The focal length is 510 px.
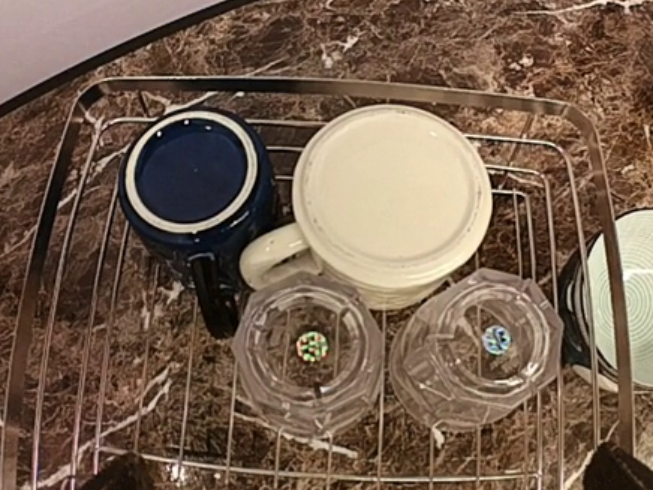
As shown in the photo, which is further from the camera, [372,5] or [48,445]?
[372,5]

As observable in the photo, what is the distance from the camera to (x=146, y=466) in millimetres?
311

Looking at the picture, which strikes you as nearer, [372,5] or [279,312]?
[279,312]

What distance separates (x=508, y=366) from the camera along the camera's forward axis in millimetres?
218

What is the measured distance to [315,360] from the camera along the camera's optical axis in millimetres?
223

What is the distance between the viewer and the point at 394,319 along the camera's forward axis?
34.2 centimetres

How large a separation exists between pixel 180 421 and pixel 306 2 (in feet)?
1.206

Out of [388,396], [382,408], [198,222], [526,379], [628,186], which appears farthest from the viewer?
[628,186]

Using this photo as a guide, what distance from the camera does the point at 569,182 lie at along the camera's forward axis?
1.215ft

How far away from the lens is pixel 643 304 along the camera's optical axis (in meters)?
0.299

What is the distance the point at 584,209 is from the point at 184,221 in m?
0.296

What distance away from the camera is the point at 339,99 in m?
0.399

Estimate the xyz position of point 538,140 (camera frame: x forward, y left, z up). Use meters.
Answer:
(0.386, -0.171, 0.084)

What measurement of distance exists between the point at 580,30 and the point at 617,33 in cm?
4.5

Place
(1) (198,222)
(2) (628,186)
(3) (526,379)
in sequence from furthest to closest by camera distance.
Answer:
(2) (628,186) > (1) (198,222) > (3) (526,379)

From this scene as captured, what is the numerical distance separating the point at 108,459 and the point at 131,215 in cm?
18.1

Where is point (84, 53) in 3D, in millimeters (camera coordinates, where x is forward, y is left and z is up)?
(432, 234, 179)

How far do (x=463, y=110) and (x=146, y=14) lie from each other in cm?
30.3

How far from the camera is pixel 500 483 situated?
30.3cm

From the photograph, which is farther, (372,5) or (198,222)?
(372,5)

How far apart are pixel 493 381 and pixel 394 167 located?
115 millimetres

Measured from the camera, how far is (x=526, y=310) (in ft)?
0.739

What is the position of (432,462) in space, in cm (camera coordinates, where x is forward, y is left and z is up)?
(28.5, -6.1, -13.1)
